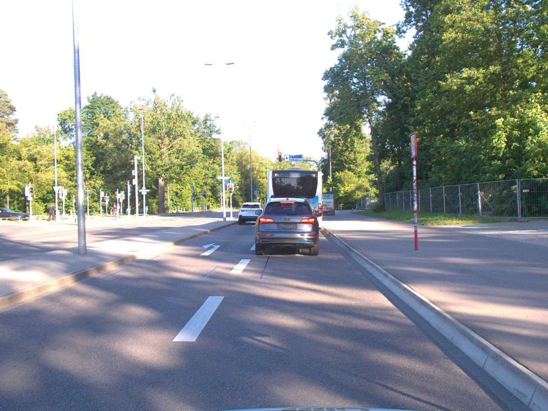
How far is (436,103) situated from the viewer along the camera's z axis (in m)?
40.8

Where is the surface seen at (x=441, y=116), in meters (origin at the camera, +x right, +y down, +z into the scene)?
(13.11, -6.62, 42.61)

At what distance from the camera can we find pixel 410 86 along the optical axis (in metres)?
52.9

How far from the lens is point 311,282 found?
10.8 meters

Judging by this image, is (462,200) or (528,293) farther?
(462,200)

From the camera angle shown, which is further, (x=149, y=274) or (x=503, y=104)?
(x=503, y=104)

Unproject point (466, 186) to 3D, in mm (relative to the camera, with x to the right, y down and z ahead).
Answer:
(12802, -1180, 36317)

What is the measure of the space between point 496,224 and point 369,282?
16882 millimetres

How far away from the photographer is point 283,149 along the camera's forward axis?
50.7m

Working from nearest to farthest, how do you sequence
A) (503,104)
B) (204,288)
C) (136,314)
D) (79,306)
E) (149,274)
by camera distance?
1. (136,314)
2. (79,306)
3. (204,288)
4. (149,274)
5. (503,104)

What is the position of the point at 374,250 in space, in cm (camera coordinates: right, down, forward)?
(282, 122, 1544)

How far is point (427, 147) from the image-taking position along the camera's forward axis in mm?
48987

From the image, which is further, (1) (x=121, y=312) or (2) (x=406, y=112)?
(2) (x=406, y=112)

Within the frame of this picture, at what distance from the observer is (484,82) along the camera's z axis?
3185 cm

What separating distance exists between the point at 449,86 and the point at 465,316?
28931 mm

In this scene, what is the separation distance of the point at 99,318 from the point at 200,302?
1.68m

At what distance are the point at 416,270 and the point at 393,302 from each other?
248 centimetres

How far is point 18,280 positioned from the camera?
9.96 metres

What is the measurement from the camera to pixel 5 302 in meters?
8.17

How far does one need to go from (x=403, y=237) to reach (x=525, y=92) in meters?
19.9

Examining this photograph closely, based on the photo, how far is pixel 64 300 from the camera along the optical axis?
8.94 meters

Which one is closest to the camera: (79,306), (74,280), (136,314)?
(136,314)

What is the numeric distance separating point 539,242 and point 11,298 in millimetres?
13352
